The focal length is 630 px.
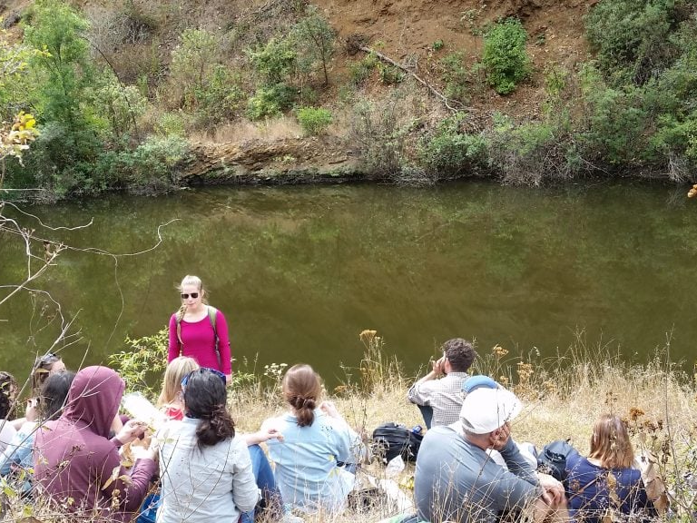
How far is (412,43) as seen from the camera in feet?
68.1

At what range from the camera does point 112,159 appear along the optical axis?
17.4 m

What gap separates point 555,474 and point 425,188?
1420cm

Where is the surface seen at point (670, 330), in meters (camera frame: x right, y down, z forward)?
(3.75, 0.80, 7.39)

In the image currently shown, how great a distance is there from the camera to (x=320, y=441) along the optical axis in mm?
3039

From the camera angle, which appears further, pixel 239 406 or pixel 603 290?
pixel 603 290

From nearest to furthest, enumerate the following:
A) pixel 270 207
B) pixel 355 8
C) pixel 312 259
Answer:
pixel 312 259, pixel 270 207, pixel 355 8

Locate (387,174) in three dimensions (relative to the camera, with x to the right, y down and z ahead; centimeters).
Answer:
(112, -246, 1789)

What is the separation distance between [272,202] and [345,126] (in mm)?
3859

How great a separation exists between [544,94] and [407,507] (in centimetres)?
1732

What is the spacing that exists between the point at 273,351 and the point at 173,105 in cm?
1606

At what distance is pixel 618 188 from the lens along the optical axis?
1524 centimetres

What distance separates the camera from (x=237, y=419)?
5094 millimetres

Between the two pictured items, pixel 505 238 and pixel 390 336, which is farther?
pixel 505 238

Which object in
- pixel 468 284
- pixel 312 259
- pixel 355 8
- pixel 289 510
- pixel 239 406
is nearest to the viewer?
pixel 289 510

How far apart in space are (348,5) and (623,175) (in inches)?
453

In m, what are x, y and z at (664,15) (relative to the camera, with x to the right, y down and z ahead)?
(8.37, -6.50, 16.75)

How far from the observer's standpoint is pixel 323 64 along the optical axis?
20.7m

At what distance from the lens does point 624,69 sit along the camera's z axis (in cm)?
1710

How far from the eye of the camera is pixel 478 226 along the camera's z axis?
42.1ft

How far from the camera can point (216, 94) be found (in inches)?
796

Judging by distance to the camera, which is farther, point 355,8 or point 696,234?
point 355,8

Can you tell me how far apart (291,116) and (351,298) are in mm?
11519
